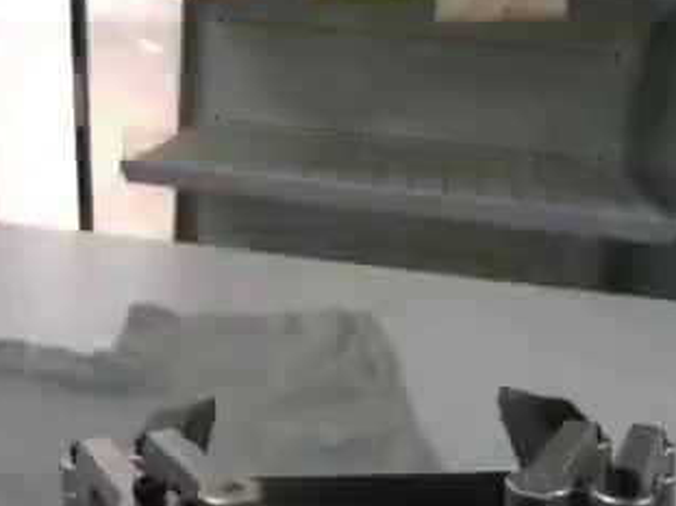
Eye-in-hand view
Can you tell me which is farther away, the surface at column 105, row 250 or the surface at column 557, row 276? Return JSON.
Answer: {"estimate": "surface at column 557, row 276"}
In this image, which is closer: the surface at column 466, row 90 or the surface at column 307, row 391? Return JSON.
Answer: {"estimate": "surface at column 307, row 391"}
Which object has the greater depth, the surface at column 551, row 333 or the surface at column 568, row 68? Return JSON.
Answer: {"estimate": "surface at column 568, row 68"}
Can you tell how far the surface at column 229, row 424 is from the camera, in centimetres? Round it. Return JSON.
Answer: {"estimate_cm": 38}
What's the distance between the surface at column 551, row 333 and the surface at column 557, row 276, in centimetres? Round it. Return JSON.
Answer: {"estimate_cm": 101}
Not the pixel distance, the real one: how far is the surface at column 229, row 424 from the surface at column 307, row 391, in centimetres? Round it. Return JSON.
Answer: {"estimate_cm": 5}
